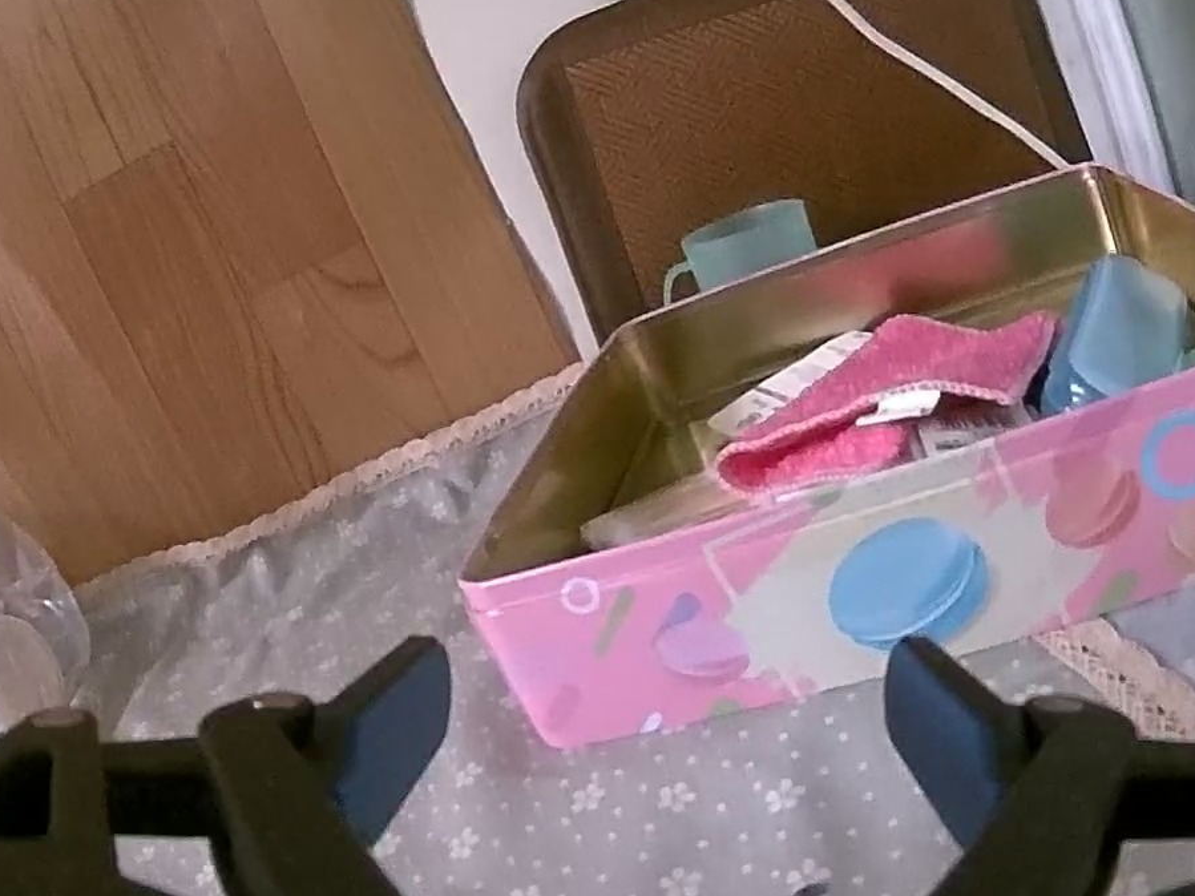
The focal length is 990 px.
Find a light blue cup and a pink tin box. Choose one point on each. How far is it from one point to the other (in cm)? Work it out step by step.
Light blue cup: pixel (743, 245), depth ~ 58.3 cm
Pink tin box: pixel (951, 581), depth ~ 27.7 cm
Offset across the image ~ 15.3 cm
Depth offset = 58.3 - 27.7 = 30.6 cm
Total distance = sqrt(offset across the image**2 + depth offset**2) = sqrt(15.3**2 + 30.6**2) = 34.2 cm
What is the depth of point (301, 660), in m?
0.488
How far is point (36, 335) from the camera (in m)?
0.564
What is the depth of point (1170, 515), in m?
0.259
